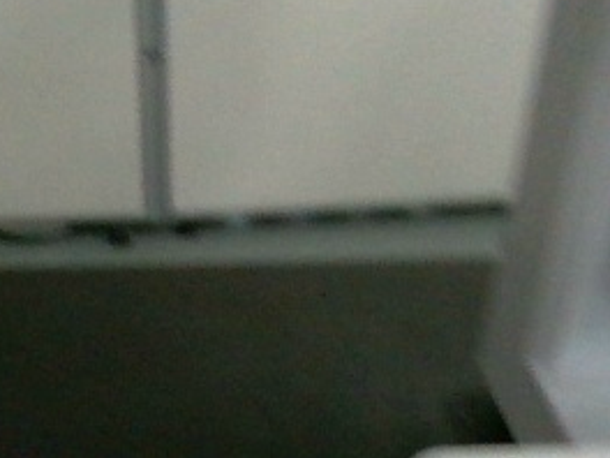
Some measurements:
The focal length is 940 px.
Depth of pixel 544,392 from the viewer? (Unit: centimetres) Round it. 44
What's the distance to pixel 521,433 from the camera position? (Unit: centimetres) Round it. 47
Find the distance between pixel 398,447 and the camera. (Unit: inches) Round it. 19
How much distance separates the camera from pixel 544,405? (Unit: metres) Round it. 0.44
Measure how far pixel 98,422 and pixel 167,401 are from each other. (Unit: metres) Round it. 0.04
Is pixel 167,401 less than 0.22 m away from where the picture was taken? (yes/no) no
